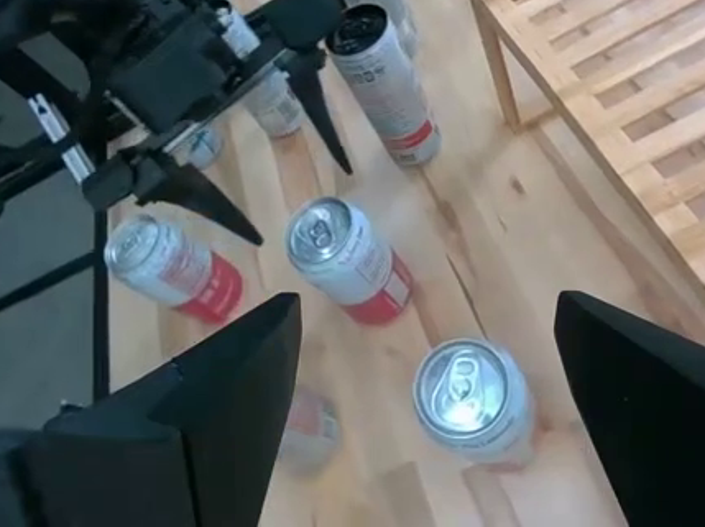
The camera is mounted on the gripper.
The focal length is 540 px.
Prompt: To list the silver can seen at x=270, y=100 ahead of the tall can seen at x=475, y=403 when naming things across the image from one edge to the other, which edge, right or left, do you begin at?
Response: Left.

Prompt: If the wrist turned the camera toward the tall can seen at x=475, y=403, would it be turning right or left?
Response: Right.

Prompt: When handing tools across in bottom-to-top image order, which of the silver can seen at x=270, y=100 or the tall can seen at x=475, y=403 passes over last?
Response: The silver can.

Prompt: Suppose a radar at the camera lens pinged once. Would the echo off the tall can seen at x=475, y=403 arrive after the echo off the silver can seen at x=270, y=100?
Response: No.

